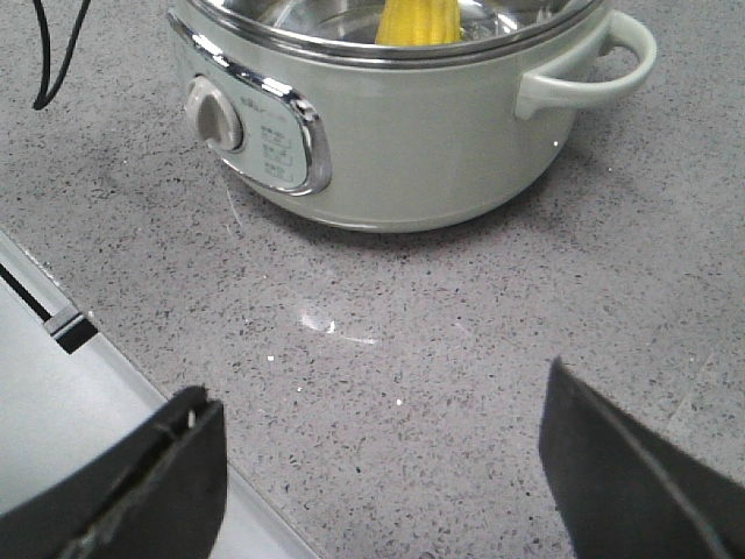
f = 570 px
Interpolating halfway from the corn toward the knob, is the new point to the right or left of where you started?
Left.

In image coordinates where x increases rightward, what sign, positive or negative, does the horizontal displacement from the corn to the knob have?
Negative.

